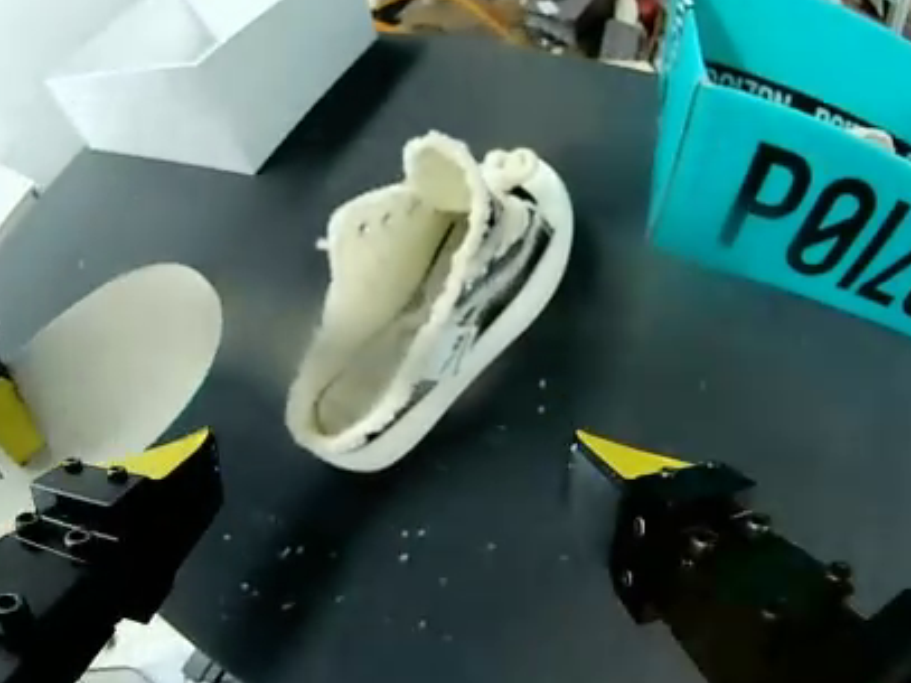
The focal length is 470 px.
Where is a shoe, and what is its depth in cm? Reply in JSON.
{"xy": [397, 316], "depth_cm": 30.2}
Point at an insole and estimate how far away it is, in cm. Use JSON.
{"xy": [372, 366], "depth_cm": 28.9}
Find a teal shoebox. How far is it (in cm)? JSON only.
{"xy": [764, 153], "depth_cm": 21.7}
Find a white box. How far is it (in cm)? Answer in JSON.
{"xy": [211, 68], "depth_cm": 37.5}
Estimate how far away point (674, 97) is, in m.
0.29
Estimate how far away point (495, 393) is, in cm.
29.7
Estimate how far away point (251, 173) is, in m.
0.47
